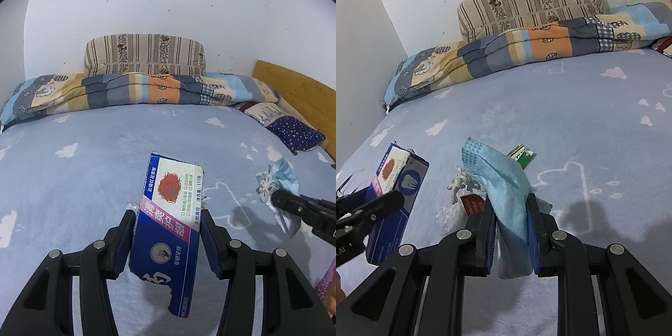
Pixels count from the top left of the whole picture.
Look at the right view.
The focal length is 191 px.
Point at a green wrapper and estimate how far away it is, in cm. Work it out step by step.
Position in the image: (520, 155)
Opposite edges: (513, 149), (530, 162)
Apparent size = √((530 − 513)² + (162 − 149)²) = 21 px
Physical size ≈ 3.8 cm
Distance from the camera = focal length × physical size ÷ apparent size = 191 × 3.8 ÷ 21 = 34.6 cm
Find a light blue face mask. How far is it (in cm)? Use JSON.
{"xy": [508, 181], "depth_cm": 11.0}
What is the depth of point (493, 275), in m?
0.21
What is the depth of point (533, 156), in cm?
34.6
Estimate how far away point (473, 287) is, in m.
0.20
